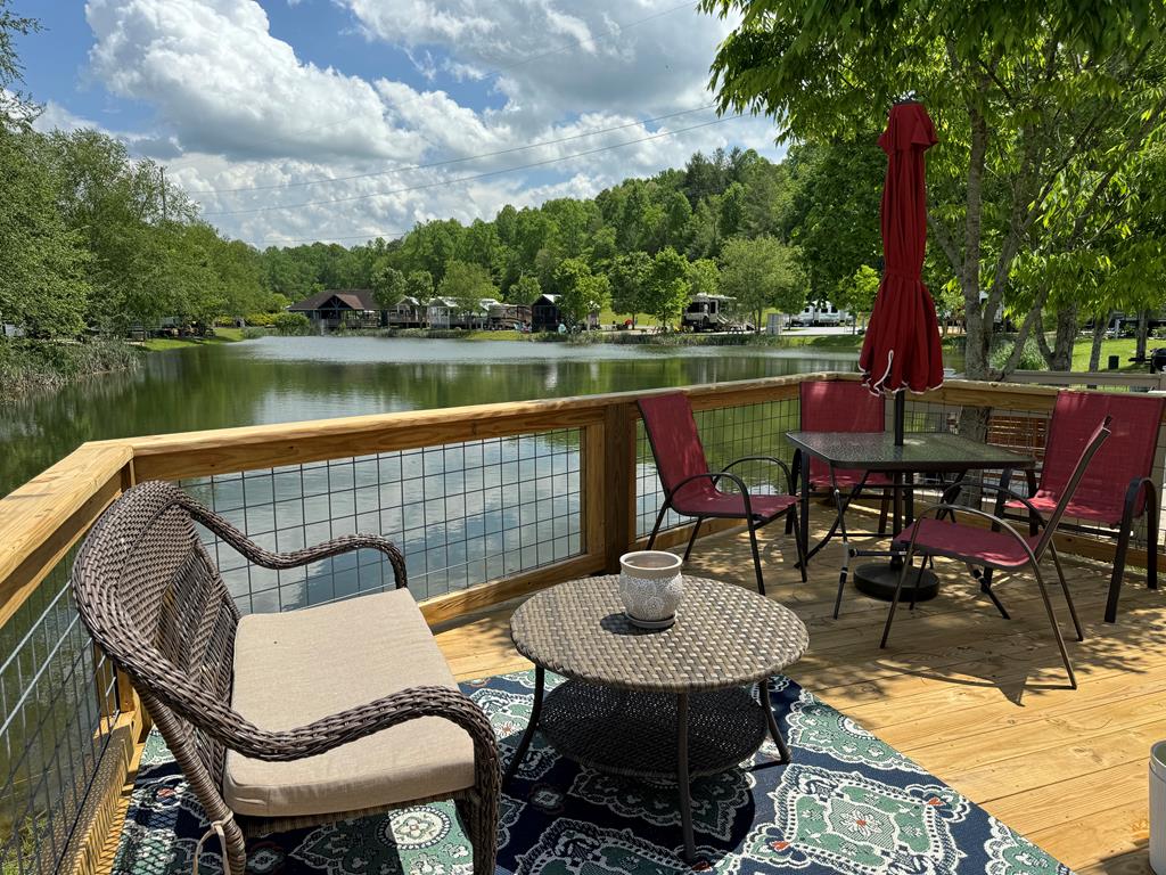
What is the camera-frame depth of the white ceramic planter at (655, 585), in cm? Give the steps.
Opposite edges: (652, 550), (652, 630)
True span parallel to the image plane ≈ 23.2 cm
Span in pixels = 630 - 550 = 80 px
Focal length ≈ 780 px
Depth = focal length * true span / span in pixels = 780 * 23.2 / 80 = 226.2 cm
